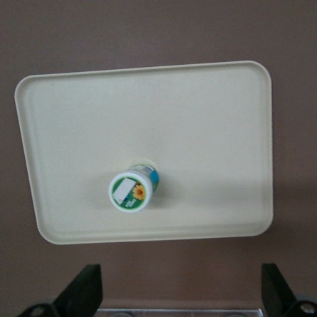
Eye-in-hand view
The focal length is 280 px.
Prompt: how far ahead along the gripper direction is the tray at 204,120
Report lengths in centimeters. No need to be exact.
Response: 28 cm

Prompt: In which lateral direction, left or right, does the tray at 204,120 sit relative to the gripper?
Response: Right

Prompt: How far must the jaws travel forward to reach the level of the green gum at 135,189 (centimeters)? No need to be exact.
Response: 20 cm

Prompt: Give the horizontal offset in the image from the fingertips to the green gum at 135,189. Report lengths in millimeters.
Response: 74 mm left

